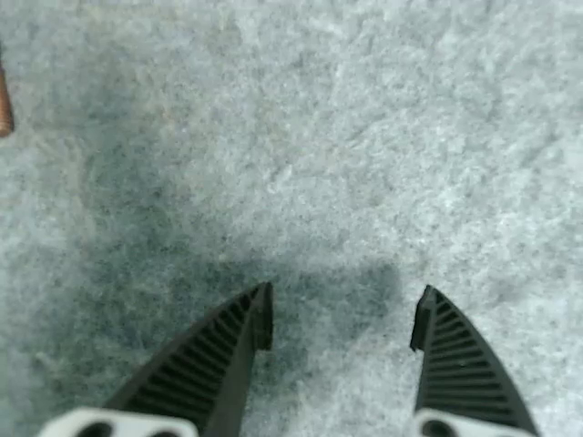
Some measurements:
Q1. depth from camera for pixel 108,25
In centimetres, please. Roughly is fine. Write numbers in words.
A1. Sixteen centimetres.

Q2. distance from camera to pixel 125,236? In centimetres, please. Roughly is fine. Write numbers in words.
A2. Fifteen centimetres.

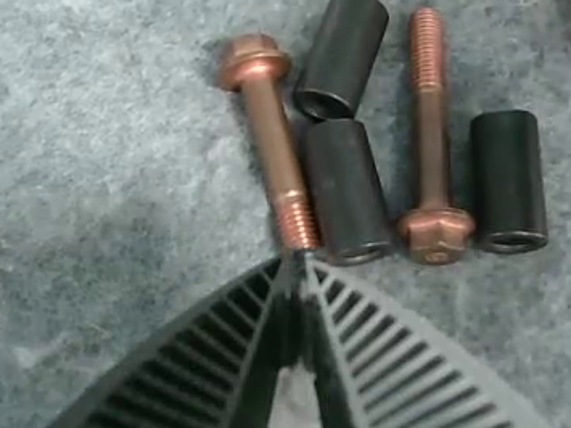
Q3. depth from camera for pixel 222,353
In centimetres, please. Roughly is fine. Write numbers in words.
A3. Ten centimetres.

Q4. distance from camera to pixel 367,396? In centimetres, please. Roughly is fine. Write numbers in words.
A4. Nine centimetres.

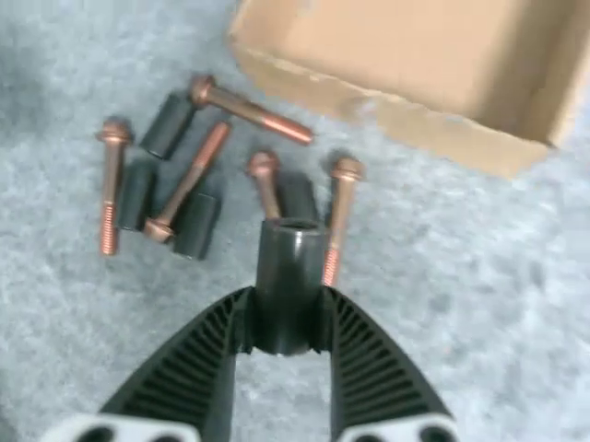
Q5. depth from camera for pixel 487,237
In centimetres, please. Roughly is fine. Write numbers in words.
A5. Twenty-one centimetres.

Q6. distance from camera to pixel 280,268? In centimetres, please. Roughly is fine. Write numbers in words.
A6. Twelve centimetres.

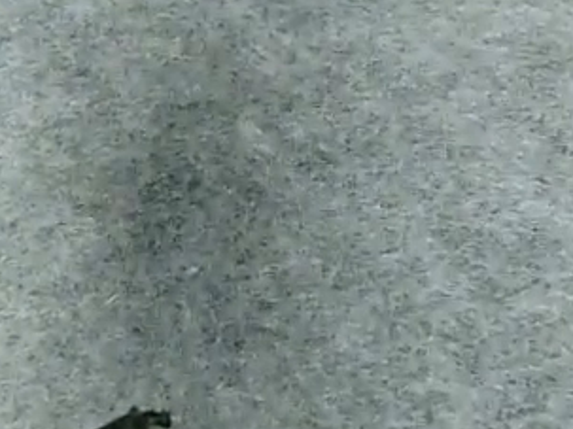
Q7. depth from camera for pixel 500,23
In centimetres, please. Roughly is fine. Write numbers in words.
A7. Twenty-six centimetres.

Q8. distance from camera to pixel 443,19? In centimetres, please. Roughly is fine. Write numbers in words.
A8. Twenty-six centimetres.

